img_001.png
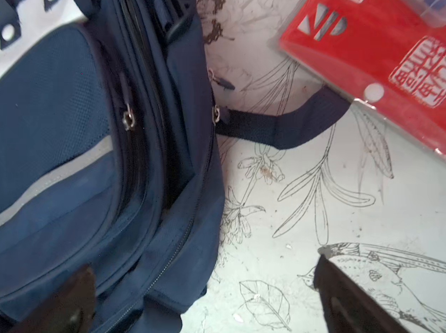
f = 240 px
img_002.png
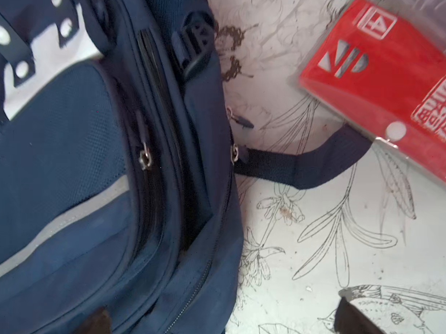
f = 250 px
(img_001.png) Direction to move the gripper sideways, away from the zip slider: right.
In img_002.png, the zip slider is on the left.
